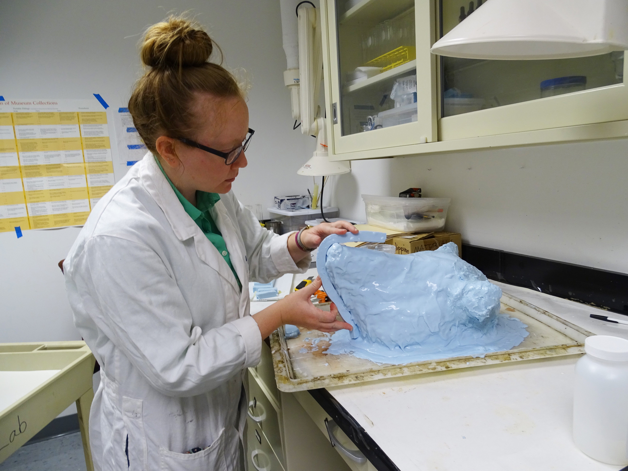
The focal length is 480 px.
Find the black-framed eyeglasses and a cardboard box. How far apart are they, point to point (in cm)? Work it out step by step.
Black-framed eyeglasses: pixel (223, 155), depth ~ 105.7 cm
Cardboard box: pixel (426, 242), depth ~ 151.0 cm
Difference across the image ~ 58.9 cm
Depth difference = 151.0 - 105.7 = 45.3 cm
Total distance = sqrt(difference across the image**2 + depth difference**2) = sqrt(58.9**2 + 45.3**2) = 74.3 cm
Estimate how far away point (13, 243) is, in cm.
219.0
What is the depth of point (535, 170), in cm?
135.0
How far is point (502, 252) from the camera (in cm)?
145.8
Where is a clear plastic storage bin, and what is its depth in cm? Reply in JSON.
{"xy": [406, 213], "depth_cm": 157.6}
